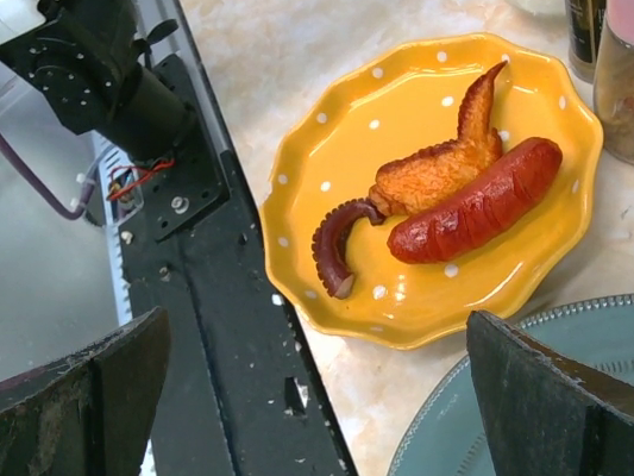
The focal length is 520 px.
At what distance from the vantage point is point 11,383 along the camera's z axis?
9.5cm

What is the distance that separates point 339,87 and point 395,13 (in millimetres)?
87

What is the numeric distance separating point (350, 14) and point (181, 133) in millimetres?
164

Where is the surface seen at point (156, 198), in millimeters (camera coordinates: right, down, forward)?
(-127, -31, 413)

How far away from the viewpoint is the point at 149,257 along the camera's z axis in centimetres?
39.4

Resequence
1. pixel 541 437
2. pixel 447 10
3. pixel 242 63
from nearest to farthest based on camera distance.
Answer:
pixel 541 437, pixel 447 10, pixel 242 63

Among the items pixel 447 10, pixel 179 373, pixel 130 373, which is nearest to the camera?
pixel 130 373

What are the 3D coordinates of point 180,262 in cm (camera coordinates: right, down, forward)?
(-9.9, 1.8, 37.5)

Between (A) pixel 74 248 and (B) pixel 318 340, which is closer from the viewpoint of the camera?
(B) pixel 318 340

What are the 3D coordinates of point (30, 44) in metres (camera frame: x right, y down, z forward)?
(-0.176, -0.119, 0.322)

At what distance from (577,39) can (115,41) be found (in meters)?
0.284

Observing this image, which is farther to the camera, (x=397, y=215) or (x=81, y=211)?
(x=81, y=211)

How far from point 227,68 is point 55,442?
16.43 inches

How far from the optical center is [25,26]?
31.3 centimetres

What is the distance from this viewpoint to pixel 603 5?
23.3cm

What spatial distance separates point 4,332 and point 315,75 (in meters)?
0.345

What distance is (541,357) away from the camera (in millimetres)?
105

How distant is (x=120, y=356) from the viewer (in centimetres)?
11.4

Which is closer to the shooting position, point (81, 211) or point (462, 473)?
point (462, 473)

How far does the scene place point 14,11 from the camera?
1.005 feet

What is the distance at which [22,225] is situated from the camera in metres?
0.509

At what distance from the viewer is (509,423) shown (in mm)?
114

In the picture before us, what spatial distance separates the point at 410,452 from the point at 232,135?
0.284 metres
